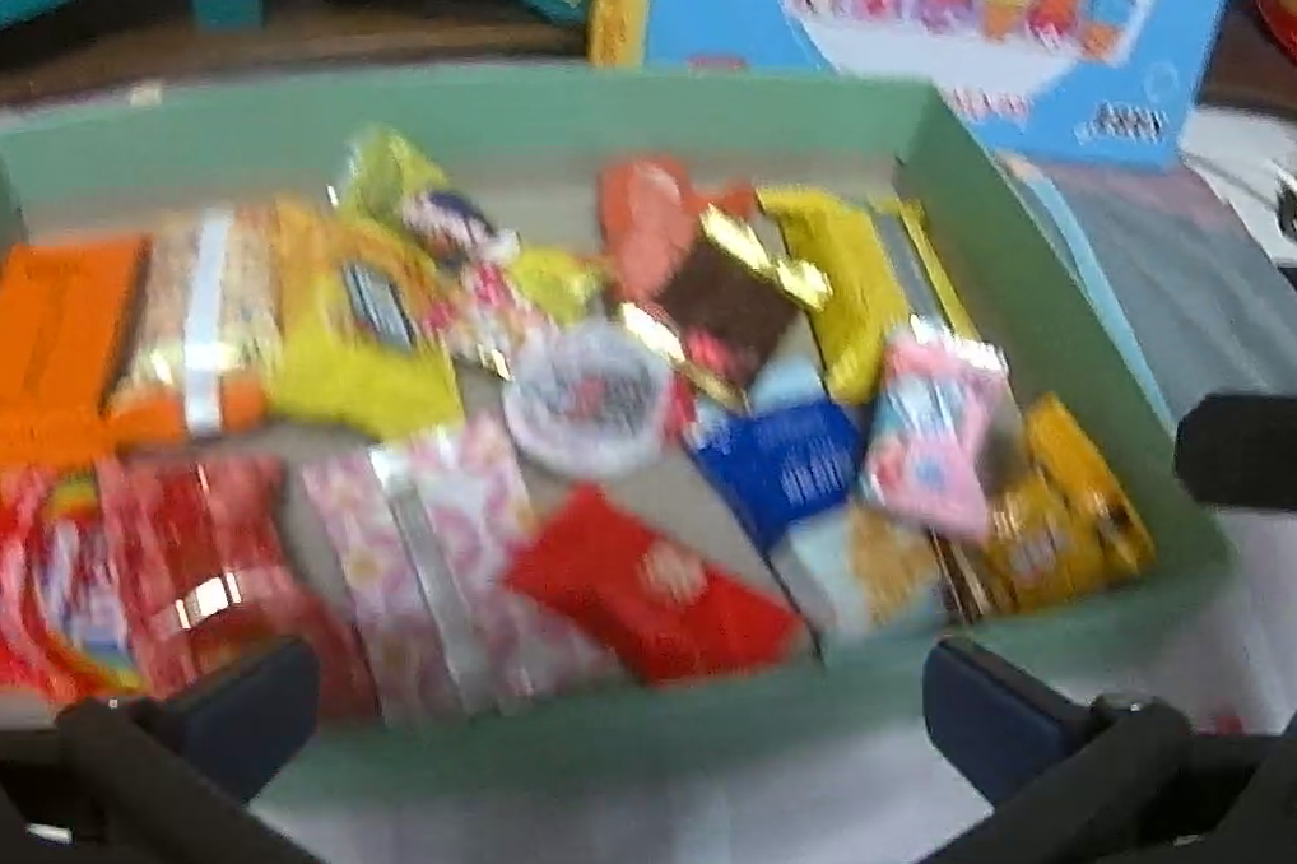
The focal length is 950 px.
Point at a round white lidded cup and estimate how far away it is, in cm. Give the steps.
Location: (595, 399)
Edge pixels: (508, 430), (675, 376)
Size in pixels = √((675 − 508)² + (430 − 376)²) = 176 px
Actual size ≈ 5.0 cm
Distance from the camera = focal length × actual size / size in pixels = 950 × 5.0 / 176 = 27.0 cm
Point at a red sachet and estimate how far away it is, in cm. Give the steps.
Location: (652, 590)
Edge pixels: (620, 662), (688, 548)
Size in pixels = √((688 − 620)² + (662 − 548)²) = 133 px
Actual size ≈ 3.5 cm
Distance from the camera = focal length × actual size / size in pixels = 950 × 3.5 / 133 = 25.0 cm
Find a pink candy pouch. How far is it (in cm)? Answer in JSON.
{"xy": [939, 437], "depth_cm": 27.2}
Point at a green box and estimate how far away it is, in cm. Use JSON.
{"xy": [468, 106], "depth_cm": 33.9}
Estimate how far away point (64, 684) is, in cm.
20.4
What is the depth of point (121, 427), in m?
0.248
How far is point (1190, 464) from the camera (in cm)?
13.5
